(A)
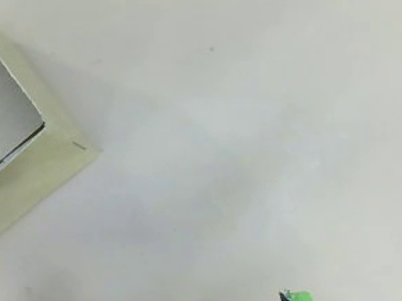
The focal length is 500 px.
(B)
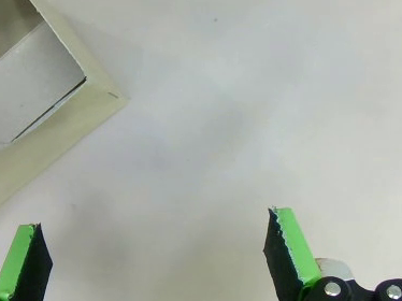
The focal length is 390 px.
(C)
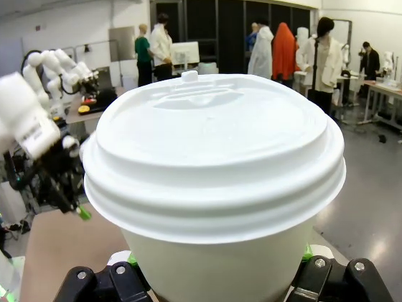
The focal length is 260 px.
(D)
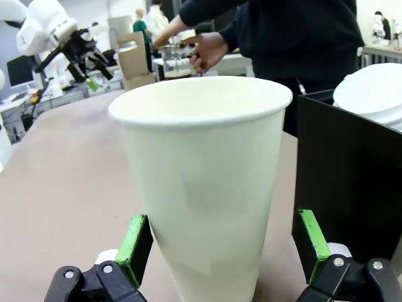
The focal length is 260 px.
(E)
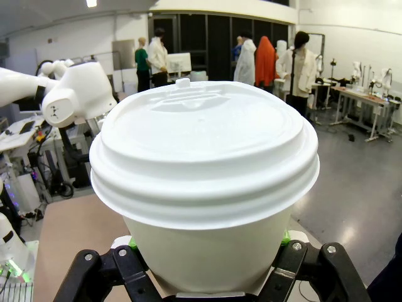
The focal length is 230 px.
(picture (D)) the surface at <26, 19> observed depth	578 mm
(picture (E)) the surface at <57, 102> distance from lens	412 mm
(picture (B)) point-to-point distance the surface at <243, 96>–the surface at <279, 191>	63 mm
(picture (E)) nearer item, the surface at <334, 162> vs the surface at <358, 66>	the surface at <334, 162>
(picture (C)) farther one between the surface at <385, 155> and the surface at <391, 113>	the surface at <391, 113>
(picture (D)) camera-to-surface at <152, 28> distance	4030 mm
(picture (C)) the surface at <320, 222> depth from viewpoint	2000 mm
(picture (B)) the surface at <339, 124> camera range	239 mm
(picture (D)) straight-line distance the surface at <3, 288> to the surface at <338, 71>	699 mm
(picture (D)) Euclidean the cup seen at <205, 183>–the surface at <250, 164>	18 mm
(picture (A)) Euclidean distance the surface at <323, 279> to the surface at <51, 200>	139 mm
